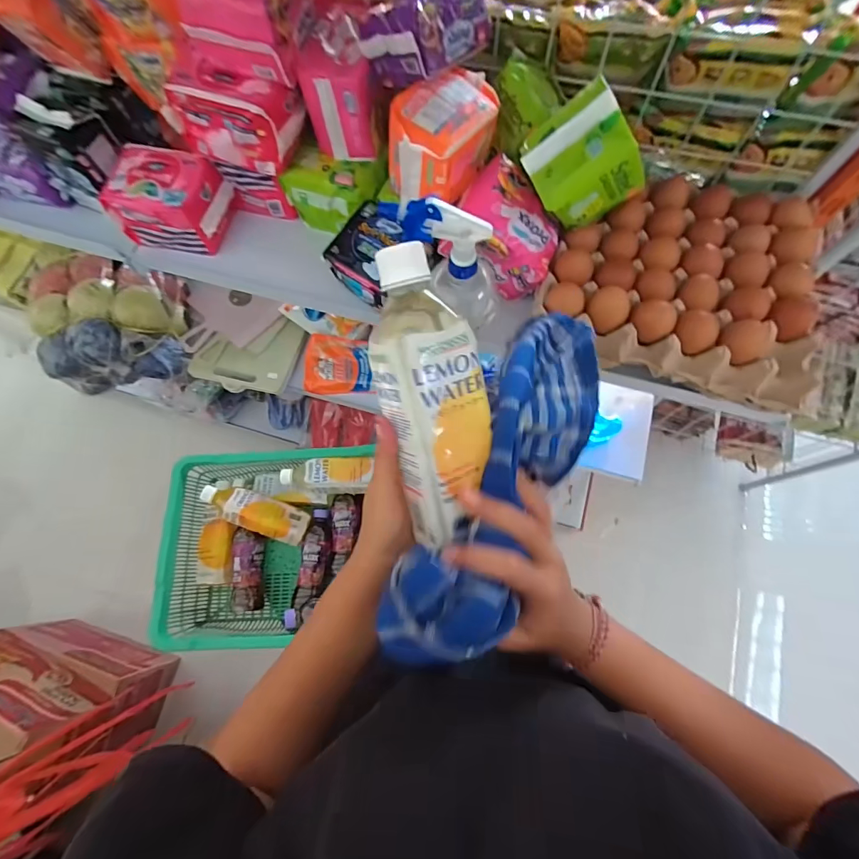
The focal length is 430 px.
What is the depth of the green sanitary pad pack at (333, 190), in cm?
55.6
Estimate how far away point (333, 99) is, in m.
0.46
